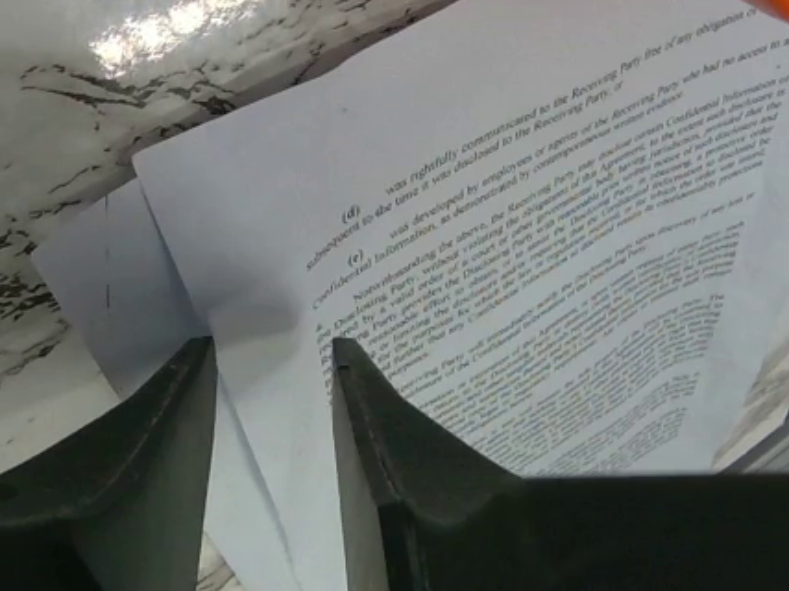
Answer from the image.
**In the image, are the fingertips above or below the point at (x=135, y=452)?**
In the image, the fingertips are above the point at (x=135, y=452).

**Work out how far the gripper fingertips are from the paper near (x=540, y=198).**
It measures 3.5 inches.

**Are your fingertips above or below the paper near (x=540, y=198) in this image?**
In the image, the fingertips are below the paper near (x=540, y=198).

